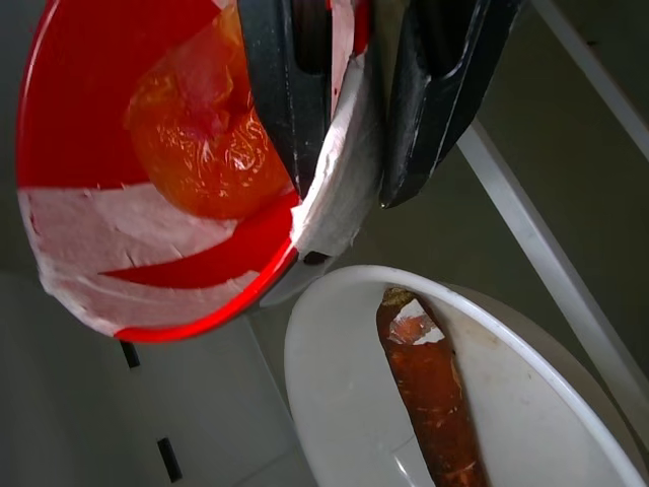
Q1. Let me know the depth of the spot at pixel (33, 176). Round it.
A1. I'd estimate 0.15 m.

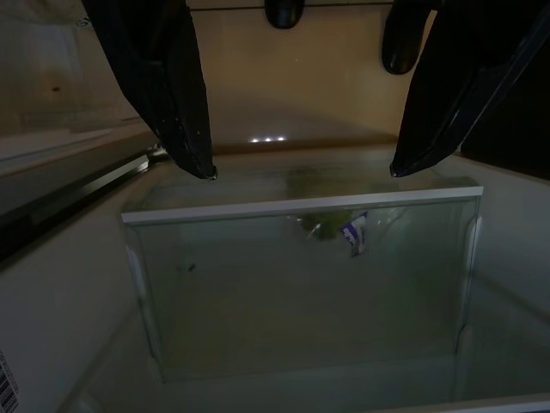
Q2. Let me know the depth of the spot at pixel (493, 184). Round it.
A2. I'd estimate 0.40 m.

